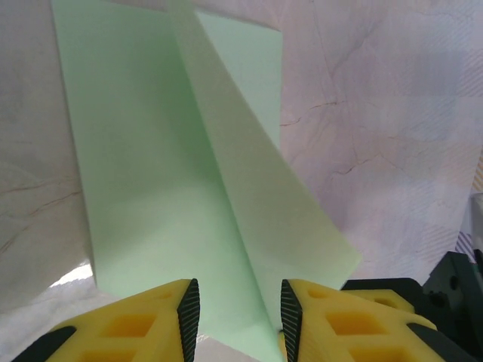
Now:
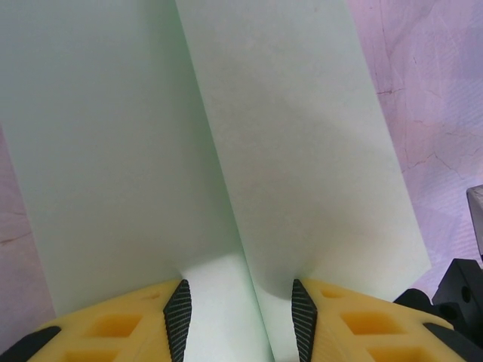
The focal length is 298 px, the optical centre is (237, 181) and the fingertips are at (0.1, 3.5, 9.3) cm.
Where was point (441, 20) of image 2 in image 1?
[373, 50]
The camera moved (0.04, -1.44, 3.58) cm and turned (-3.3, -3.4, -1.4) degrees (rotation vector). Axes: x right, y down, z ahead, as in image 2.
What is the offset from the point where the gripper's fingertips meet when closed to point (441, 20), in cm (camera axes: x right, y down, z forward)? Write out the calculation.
In image 1: (373, 50)
Lens distortion: small
With the camera's turn undone = (373, 50) rotated by (3.3, 3.4, 1.4) degrees = (403, 28)
Disparity in x = 403 - 441 = -38 px
Pixels from centre = 403 - 237 = 166 px
Depth = (focal length * move right - pixels from centre * move ahead) / disparity = (298 * 0.04 - 166 * 3.58) / (-38) = (11.92 - 594.28) / (-38) = -582.36 / (-38) = 15.3 cm
Right of the camera ≈ 10.7 cm
Down from the camera ≈ -8.4 cm
From the fingertips = (right, down, depth) - fingertips = (10.7, -8.4, 15.3) - (0.1, 3.5, 9.3) = (10.6, -11.9, 6.0) cm
Would closing now pinch that exact spot? no
